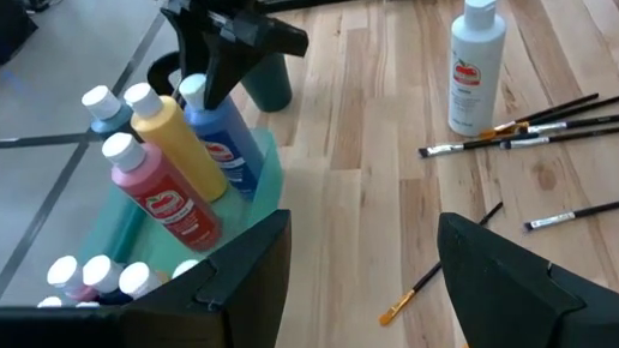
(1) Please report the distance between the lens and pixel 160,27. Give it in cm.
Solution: About 264.2 cm.
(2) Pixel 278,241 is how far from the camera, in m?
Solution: Close to 0.089 m.
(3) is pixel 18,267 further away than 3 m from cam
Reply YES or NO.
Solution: NO
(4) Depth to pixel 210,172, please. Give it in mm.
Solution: 461 mm or so.
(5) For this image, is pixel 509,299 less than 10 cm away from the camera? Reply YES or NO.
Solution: YES
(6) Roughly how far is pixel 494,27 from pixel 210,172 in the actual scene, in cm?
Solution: Straight line: 33.6 cm.
